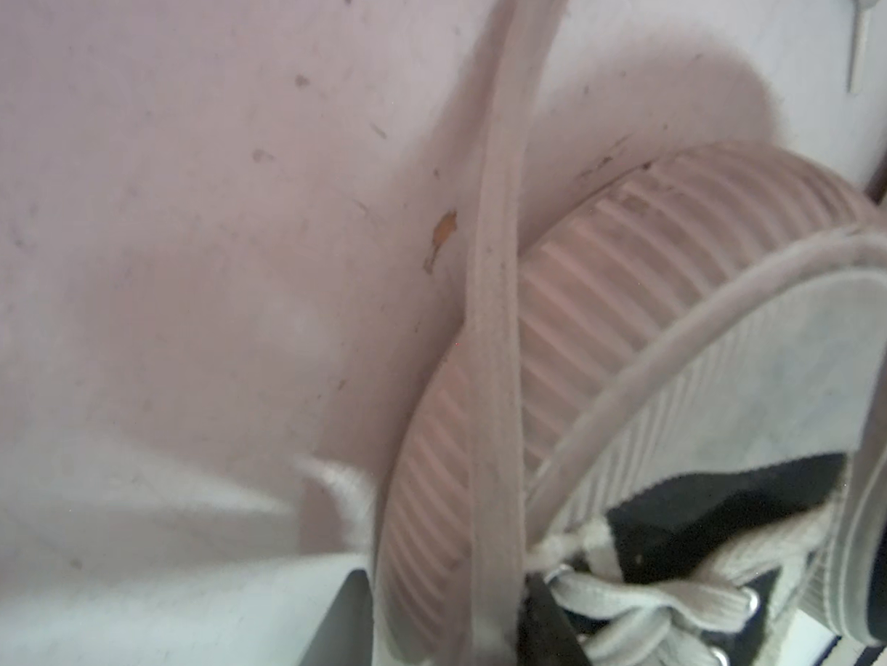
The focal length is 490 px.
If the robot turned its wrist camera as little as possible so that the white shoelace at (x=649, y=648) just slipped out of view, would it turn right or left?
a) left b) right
a)
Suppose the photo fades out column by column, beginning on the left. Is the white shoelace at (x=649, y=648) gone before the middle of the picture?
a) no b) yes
a)
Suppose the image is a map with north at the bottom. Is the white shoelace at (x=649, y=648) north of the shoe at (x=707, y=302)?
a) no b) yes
b)
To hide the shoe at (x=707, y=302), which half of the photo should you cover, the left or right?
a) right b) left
a)
